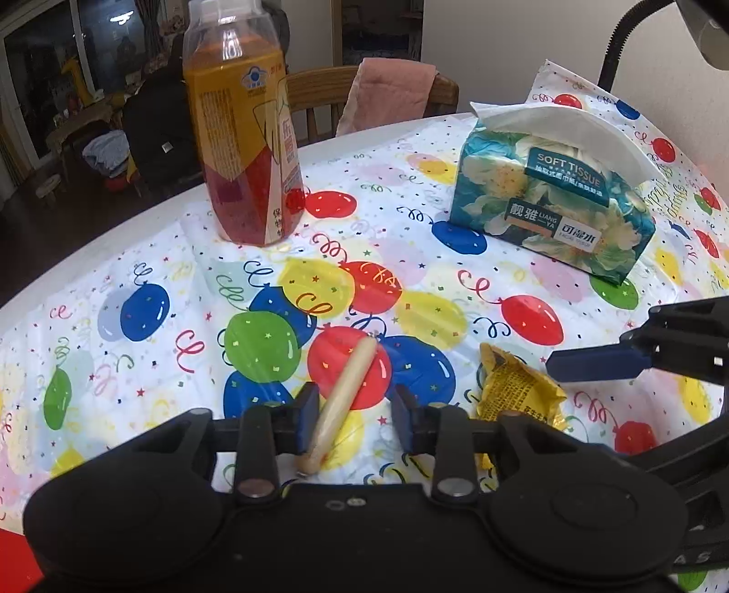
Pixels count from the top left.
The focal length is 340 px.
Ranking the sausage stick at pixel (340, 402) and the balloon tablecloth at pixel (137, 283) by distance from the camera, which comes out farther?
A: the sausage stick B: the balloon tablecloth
B
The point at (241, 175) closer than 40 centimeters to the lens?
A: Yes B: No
A
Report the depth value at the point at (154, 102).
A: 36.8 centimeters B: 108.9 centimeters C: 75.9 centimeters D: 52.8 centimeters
B
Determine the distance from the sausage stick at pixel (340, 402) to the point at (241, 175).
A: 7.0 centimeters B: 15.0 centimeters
B
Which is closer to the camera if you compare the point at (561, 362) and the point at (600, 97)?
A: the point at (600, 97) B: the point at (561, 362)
B
